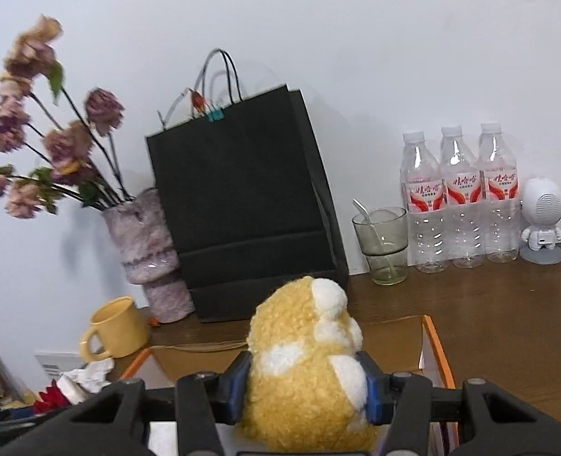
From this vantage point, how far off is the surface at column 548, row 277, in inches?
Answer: 15.6 in
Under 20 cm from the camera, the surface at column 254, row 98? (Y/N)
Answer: N
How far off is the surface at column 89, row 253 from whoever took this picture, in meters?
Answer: 0.792 m
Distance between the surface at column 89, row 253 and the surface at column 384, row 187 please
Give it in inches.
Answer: 28.6 in
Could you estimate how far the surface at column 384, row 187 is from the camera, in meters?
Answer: 0.552 m
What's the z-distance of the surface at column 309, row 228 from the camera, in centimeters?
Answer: 47.5 cm
